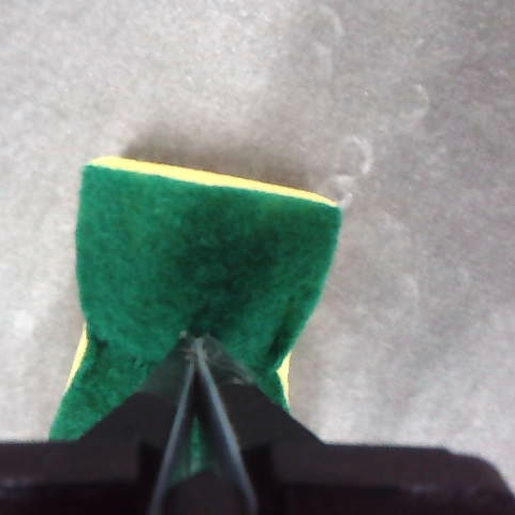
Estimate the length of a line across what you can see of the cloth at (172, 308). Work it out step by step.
True span ~ 6.7 cm
Edges: (79, 297), (304, 325)
Apparent span = sqrt((304 - 79)**2 + (325 - 297)**2) = 227 px
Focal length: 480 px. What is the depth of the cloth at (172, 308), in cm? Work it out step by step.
Distance from the camera = focal length * true span / apparent span = 480 * 6.7 / 227 = 14.2 cm
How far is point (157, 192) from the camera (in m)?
0.129
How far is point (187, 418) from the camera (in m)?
0.103
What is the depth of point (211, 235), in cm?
13.1
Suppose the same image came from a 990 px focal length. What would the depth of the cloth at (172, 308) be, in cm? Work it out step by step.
Distance from the camera = focal length * true span / apparent span = 990 * 6.7 / 227 = 29.2 cm
